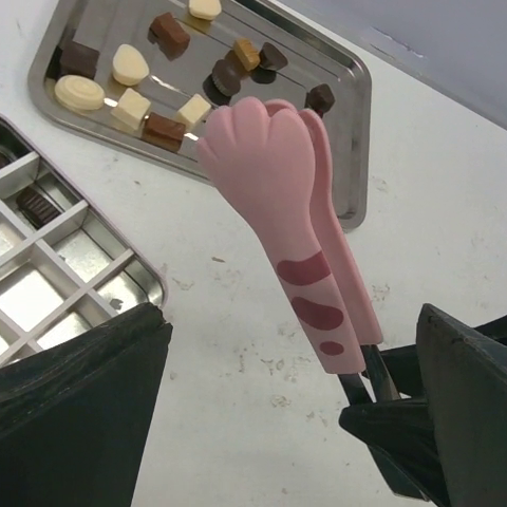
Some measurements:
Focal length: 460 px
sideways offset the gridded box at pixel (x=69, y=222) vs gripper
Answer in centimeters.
Left 16.1cm
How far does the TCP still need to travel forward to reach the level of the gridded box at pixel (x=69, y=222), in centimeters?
13.9cm
